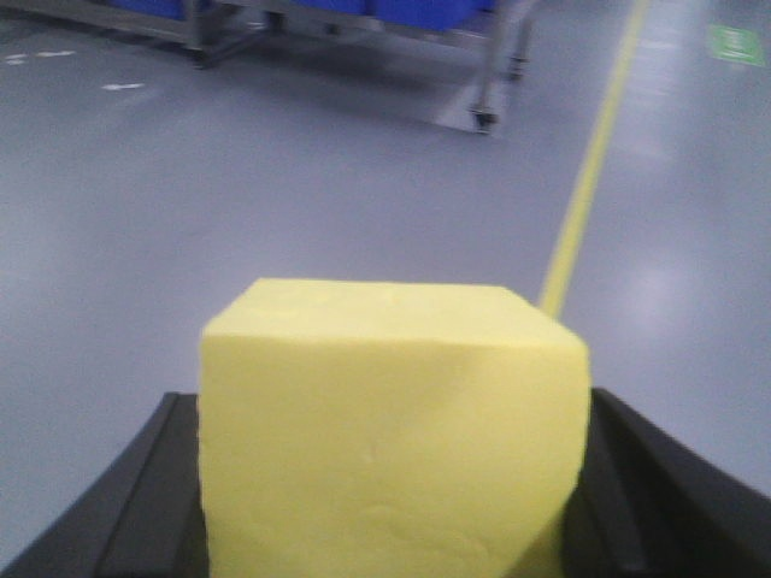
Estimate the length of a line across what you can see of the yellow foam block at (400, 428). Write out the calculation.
Actual size ≈ 5.8 cm
Opposite edges: (199, 428), (587, 428)
Size in pixels = 587 − 199 = 388 px
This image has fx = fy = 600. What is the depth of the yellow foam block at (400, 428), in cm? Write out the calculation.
Distance from the camera = focal length × actual size ÷ size in pixels = 600 × 5.8 ÷ 388 = 9.0 cm
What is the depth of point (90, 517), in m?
0.083
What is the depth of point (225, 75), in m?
2.740
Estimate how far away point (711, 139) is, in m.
2.444
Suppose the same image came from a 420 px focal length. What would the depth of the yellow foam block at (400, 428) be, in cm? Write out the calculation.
Distance from the camera = focal length × actual size ÷ size in pixels = 420 × 5.8 ÷ 388 = 6.3 cm
